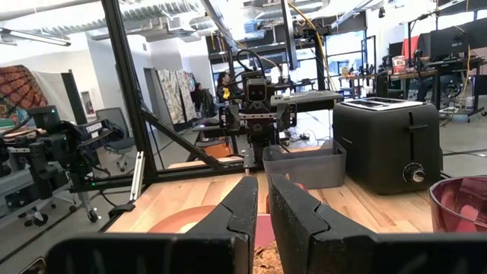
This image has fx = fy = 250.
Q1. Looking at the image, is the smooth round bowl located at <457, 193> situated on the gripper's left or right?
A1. From what I can see, right.

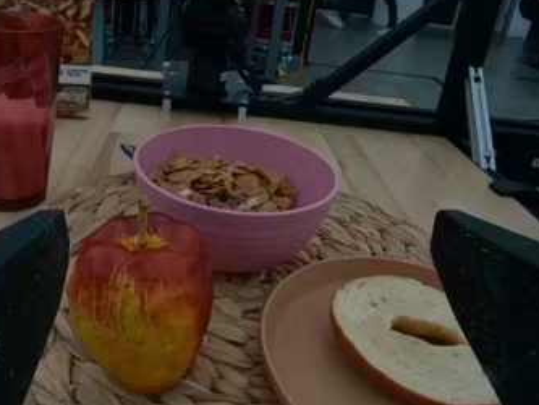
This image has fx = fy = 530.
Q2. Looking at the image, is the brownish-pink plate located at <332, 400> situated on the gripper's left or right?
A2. From what I can see, right.

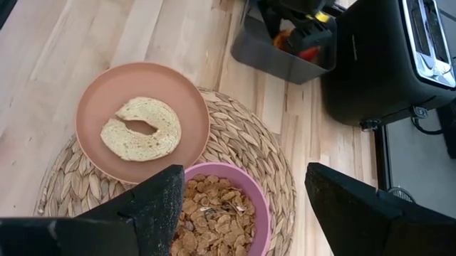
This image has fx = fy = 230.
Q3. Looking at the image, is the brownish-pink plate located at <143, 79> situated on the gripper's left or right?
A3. From what I can see, left.

